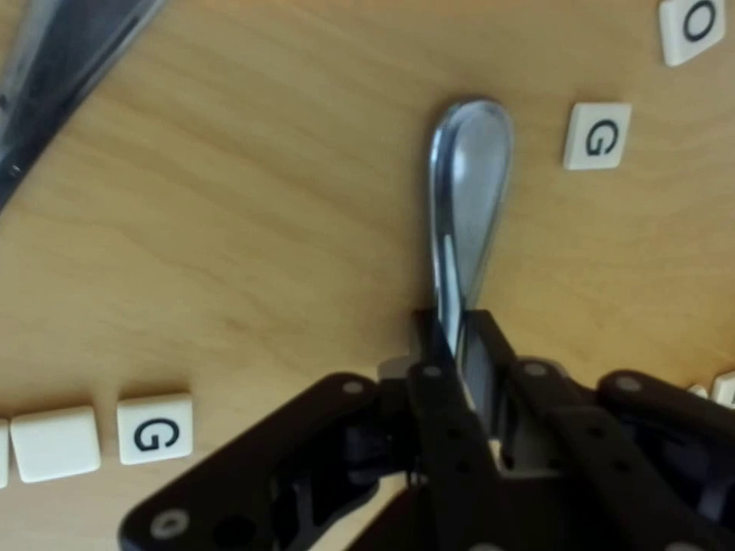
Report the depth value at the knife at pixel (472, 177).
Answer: 0.153 m
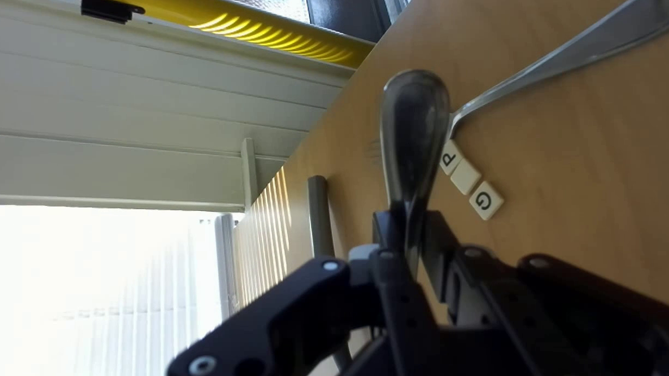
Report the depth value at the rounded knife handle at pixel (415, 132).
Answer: 0.152 m
